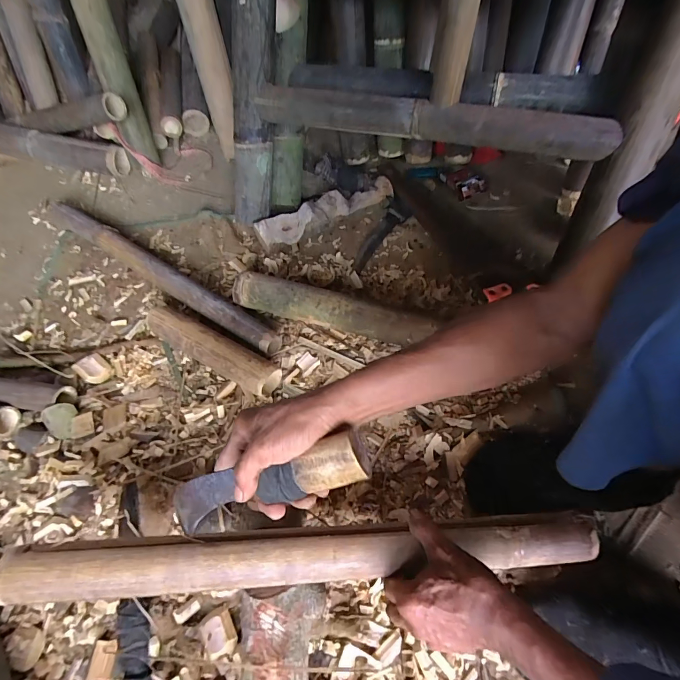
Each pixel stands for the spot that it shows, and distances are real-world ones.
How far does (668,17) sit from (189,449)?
0.90 meters

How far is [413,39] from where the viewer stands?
74.5 centimetres

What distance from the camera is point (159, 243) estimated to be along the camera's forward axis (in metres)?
0.81

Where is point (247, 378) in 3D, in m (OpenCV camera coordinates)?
(-0.141, 0.059, 0.574)

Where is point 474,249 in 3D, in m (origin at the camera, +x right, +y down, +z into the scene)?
(0.272, -0.184, 0.757)

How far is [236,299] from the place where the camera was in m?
0.67

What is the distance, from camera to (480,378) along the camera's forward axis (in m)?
0.37

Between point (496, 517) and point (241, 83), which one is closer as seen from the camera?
point (496, 517)

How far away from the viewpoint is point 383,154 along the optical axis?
90.2 centimetres

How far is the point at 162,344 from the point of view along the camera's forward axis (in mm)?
669

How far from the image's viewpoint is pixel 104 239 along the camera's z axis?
0.75 m

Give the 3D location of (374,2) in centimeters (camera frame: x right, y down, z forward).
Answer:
(5.9, -57.4, 63.6)

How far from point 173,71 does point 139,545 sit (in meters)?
1.16

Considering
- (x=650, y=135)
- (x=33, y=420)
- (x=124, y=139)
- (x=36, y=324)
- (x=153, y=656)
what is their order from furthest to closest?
(x=124, y=139)
(x=36, y=324)
(x=33, y=420)
(x=650, y=135)
(x=153, y=656)

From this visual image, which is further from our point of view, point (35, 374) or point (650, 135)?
point (35, 374)

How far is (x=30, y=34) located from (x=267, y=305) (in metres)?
0.91

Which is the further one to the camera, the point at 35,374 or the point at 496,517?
the point at 35,374

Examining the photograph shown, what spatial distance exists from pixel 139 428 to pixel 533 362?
56.4cm

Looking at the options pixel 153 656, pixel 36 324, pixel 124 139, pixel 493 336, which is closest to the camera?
pixel 493 336

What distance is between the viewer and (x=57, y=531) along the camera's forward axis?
20.30 inches

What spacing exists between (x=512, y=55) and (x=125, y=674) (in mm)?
1348

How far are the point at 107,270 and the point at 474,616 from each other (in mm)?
843

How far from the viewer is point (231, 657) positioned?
1.416 feet
